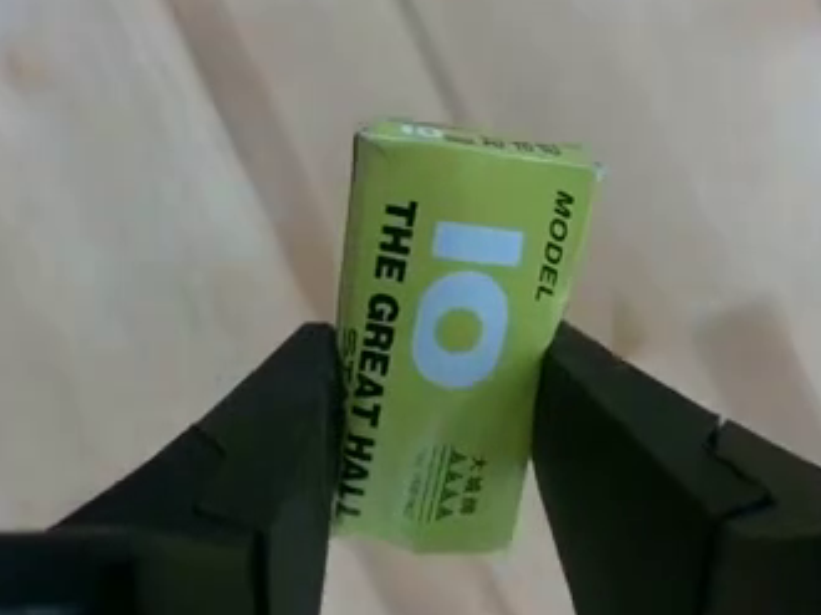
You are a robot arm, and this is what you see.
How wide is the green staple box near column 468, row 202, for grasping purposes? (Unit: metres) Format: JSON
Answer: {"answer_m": 0.024}
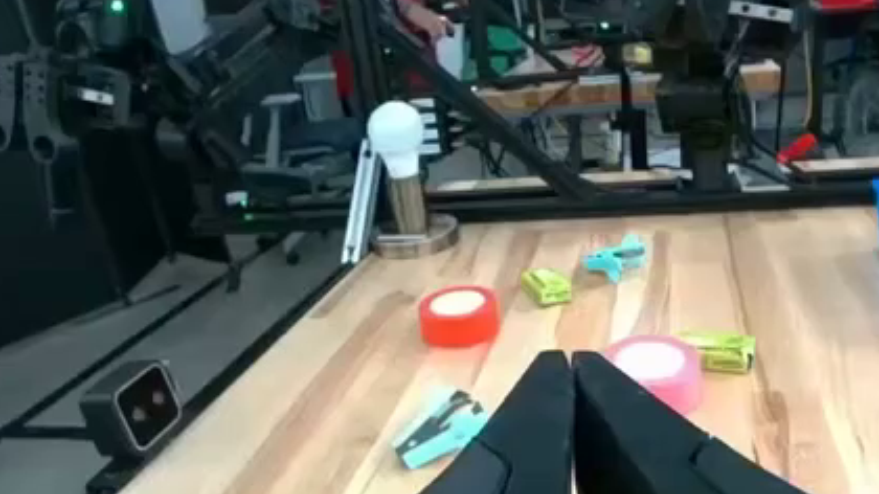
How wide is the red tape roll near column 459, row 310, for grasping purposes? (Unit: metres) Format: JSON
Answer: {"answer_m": 0.061}
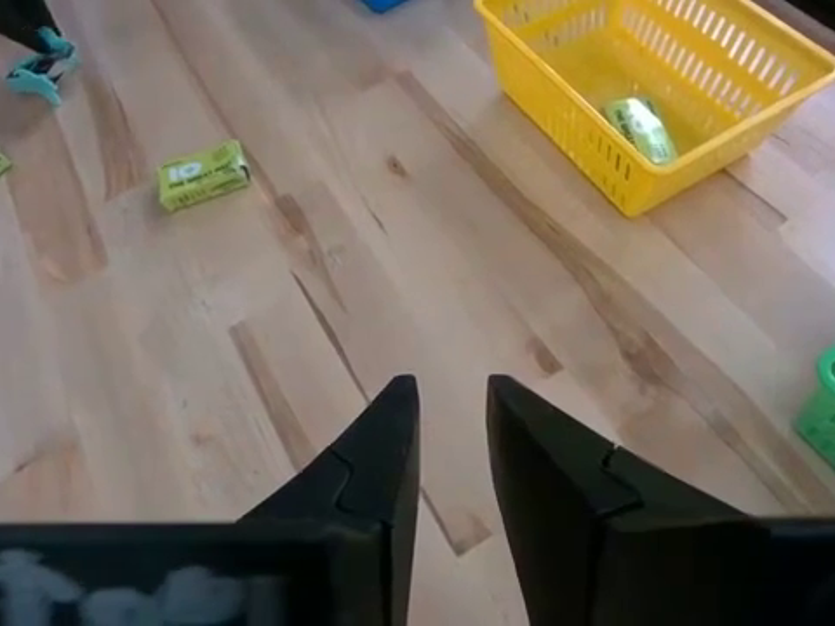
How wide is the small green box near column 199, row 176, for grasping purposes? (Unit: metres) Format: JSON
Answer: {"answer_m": 0.030}
